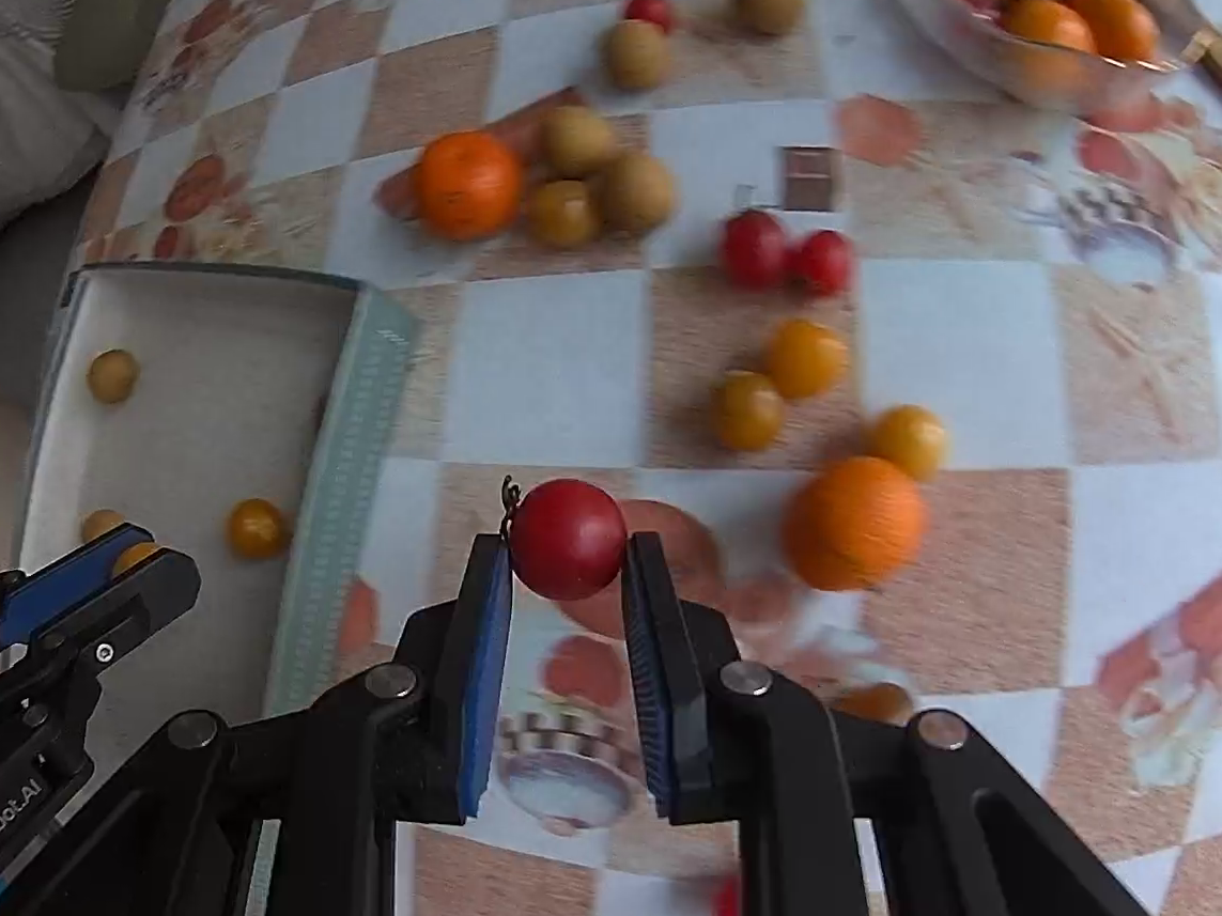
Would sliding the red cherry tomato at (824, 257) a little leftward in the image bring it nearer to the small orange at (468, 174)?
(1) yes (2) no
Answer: 1
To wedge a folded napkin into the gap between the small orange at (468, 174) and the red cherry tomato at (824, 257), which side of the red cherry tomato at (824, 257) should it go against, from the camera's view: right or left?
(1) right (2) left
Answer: 2
